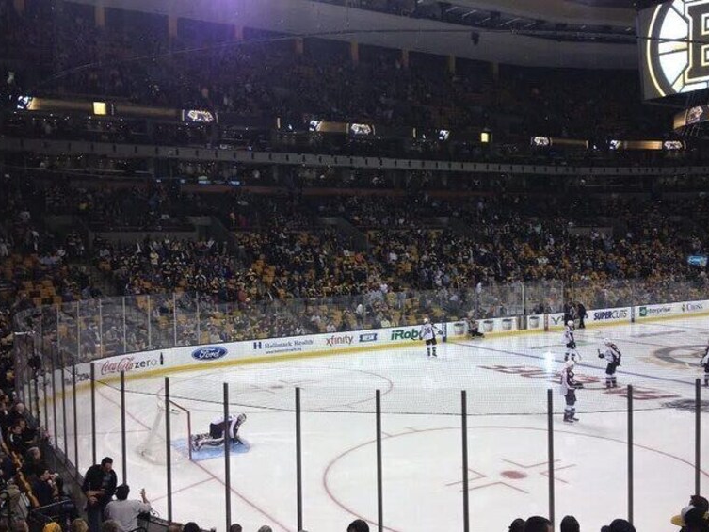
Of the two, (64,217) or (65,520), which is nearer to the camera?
(65,520)

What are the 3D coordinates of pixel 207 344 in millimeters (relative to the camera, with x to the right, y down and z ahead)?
(-3586, 1907, 18793)

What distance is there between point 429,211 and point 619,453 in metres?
25.9

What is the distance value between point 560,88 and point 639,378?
33.3 meters

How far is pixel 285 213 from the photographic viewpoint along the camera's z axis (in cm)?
3133

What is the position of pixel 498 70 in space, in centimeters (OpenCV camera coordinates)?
(848, -1153, 4542)

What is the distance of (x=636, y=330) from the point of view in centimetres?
2588

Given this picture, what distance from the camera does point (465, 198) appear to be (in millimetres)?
39876

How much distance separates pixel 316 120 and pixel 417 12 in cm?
616

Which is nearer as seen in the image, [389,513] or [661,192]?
[389,513]

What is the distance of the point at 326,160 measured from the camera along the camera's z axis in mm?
33900

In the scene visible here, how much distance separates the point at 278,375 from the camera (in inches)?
690

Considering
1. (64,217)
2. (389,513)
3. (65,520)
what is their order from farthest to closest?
(64,217)
(389,513)
(65,520)

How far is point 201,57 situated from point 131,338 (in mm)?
18715

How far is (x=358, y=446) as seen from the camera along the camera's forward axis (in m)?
11.4

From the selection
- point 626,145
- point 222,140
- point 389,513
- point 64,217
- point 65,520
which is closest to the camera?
point 65,520

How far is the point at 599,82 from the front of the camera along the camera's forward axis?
47.7 m

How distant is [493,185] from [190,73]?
18019 mm

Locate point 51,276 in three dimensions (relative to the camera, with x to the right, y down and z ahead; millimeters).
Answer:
(-7487, 256, 18990)

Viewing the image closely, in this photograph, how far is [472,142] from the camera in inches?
1534

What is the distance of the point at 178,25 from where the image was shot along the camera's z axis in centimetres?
3368

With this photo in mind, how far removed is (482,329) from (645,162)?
82.3 feet

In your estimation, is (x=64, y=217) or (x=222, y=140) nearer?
(x=64, y=217)
